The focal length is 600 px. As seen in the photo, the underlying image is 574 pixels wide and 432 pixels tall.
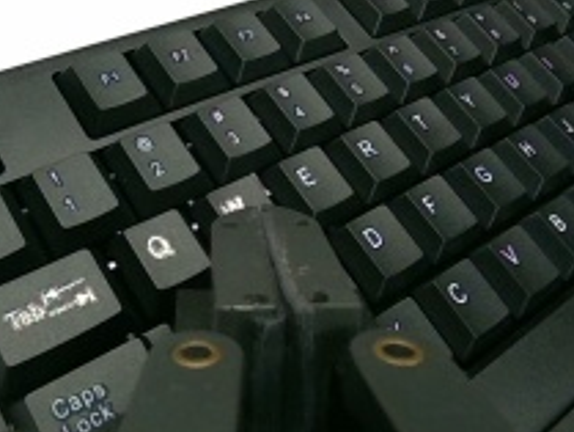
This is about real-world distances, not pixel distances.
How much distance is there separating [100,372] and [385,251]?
0.202ft

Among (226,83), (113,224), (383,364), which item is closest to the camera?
(383,364)

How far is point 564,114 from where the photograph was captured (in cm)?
16.8

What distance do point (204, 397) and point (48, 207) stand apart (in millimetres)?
61

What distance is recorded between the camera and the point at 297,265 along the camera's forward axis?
0.082 metres

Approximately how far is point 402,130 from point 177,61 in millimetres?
55

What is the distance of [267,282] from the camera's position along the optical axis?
0.080 m

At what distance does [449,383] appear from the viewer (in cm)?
6.5

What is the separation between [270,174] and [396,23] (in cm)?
6.7

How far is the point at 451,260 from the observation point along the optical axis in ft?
0.456

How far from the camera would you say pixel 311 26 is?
0.151 meters

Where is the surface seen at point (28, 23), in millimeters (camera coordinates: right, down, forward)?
(-69, -52, 151)

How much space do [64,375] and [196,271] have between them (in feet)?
0.097

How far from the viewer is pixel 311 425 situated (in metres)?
0.076

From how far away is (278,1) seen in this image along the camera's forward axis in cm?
15.1

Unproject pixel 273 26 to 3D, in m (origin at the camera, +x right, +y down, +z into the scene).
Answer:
(-0.004, -0.048, 0.151)

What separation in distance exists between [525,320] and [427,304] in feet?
0.090

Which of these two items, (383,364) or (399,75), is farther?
(399,75)

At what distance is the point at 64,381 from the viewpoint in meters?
0.091

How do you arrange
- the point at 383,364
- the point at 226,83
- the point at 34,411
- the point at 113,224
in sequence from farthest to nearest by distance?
the point at 226,83, the point at 113,224, the point at 34,411, the point at 383,364

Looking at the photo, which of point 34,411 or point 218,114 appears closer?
point 34,411

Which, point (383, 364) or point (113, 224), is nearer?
point (383, 364)

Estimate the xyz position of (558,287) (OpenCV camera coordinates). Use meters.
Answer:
(0.060, 0.016, 0.142)
